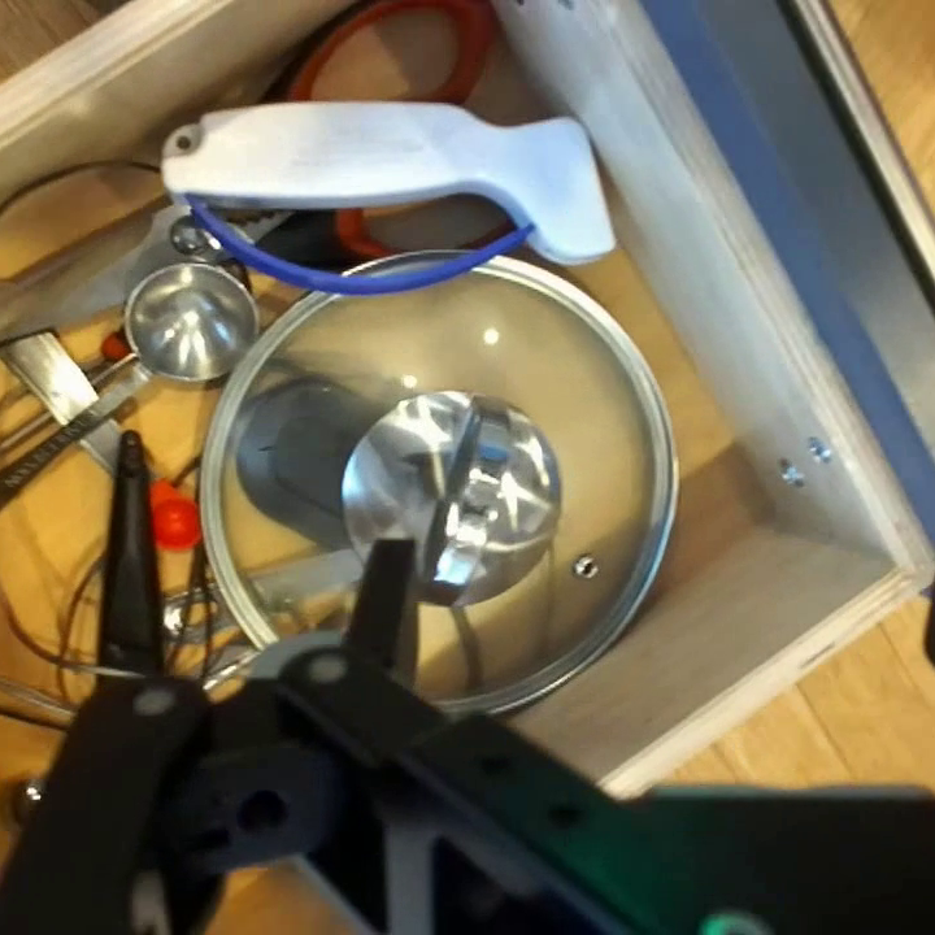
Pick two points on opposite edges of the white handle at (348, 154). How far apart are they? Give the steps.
Actual size: about 13.5 cm
Edges: (185, 127), (604, 197)
Apparent size = sqrt((604 - 185)^2 + (197 - 127)^2) = 425 px
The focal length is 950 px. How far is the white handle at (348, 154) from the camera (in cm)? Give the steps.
Distance = focal length * actual size / apparent size = 950 * 13.5 / 425 = 30.2 cm
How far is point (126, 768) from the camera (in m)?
0.096
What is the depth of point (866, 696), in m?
1.255
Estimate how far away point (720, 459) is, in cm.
37.8
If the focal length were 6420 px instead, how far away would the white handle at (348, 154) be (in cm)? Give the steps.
Distance = focal length * actual size / apparent size = 6420 * 13.5 / 425 = 203.9 cm
